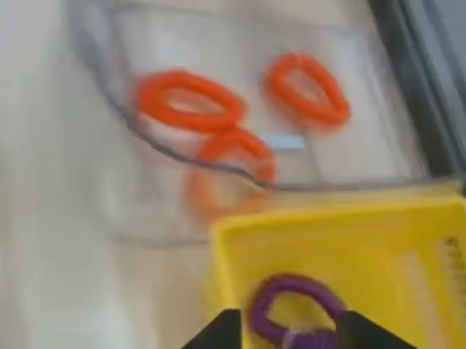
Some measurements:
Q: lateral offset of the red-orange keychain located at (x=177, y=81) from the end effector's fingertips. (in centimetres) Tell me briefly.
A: 4.6 centimeters left.
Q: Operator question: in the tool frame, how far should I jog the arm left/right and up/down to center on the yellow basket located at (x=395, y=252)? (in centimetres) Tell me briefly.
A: It's 7.6 centimeters right and 4.3 centimeters down.
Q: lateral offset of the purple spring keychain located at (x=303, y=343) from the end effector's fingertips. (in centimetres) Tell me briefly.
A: 1.5 centimeters right.
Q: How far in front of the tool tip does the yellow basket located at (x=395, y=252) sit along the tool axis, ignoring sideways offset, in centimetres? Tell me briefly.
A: About 15.6 centimeters.
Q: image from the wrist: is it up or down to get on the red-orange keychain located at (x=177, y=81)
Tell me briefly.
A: Up, toward the red-orange keychain located at (x=177, y=81).
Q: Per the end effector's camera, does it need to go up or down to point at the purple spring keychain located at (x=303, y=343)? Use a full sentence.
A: Head down to aim at the purple spring keychain located at (x=303, y=343).
